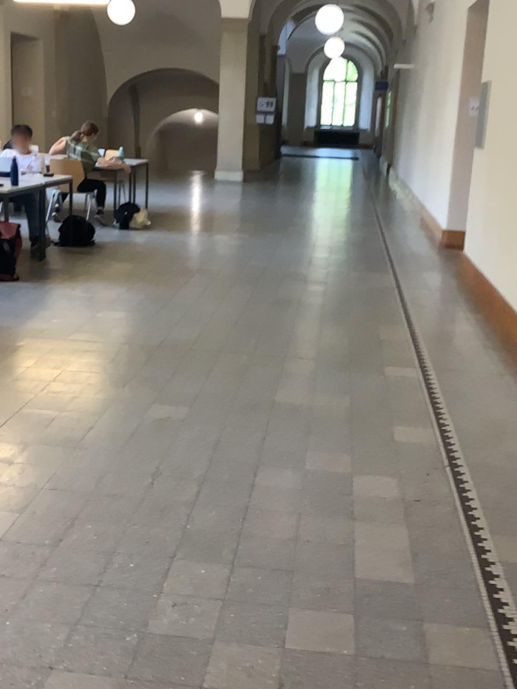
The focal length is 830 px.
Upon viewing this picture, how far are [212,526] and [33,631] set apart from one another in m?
0.81

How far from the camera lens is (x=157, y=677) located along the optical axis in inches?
88.8

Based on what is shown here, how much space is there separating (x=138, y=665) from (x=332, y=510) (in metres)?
1.13

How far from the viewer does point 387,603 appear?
2644 mm

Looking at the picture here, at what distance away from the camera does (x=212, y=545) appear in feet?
9.61

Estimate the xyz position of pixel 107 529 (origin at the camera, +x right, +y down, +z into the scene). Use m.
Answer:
(-0.53, 0.65, 2.99)

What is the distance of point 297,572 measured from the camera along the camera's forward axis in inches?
110

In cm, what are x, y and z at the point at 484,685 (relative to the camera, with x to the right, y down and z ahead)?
(60, 90, 229)

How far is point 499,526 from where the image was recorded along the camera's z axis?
124 inches

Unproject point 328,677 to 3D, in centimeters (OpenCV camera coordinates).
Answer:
(19, 88, 228)

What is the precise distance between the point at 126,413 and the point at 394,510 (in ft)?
4.70

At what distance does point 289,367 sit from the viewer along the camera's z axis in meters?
4.81

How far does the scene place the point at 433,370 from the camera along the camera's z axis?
487 cm

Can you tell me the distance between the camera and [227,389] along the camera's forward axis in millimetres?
4411

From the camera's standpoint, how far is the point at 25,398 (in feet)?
13.7
